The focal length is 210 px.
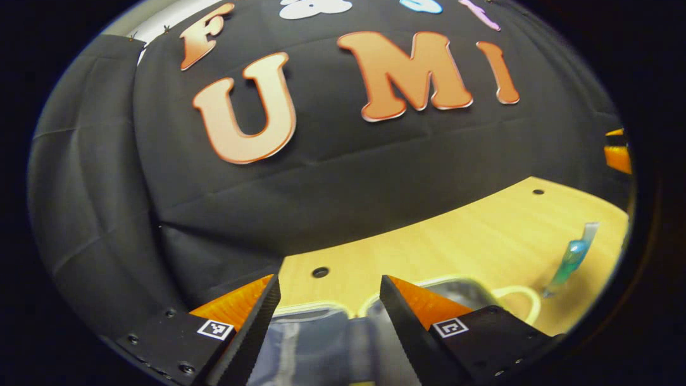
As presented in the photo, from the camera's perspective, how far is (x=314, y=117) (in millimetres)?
498

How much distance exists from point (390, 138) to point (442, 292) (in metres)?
0.45

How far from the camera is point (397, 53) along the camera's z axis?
42.8cm

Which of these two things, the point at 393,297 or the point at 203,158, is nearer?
the point at 393,297

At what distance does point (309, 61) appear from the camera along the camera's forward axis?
43.3 cm

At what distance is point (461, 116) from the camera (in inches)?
20.50

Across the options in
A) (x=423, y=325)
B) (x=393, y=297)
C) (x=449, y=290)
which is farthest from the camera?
(x=449, y=290)

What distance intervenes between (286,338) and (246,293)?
28.9cm

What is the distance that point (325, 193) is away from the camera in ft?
1.93

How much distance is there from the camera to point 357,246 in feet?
2.08

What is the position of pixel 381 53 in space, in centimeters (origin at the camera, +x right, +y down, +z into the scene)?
(11.5, -43.7, 42.7)

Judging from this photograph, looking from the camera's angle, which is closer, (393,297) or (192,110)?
(393,297)

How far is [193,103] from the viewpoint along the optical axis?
0.45 m

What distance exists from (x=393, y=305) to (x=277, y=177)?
0.52m

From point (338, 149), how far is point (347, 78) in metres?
0.23

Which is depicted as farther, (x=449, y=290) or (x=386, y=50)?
(x=386, y=50)

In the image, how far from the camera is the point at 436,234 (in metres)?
0.57

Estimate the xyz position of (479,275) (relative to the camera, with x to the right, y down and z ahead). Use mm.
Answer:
(313, 210, 345)

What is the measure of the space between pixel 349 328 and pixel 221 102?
695 millimetres

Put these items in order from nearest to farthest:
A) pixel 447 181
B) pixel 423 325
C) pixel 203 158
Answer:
1. pixel 423 325
2. pixel 203 158
3. pixel 447 181

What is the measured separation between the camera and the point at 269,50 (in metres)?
0.41

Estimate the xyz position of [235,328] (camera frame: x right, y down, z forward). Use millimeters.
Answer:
(-49, 73, 64)

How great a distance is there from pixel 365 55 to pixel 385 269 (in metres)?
0.66
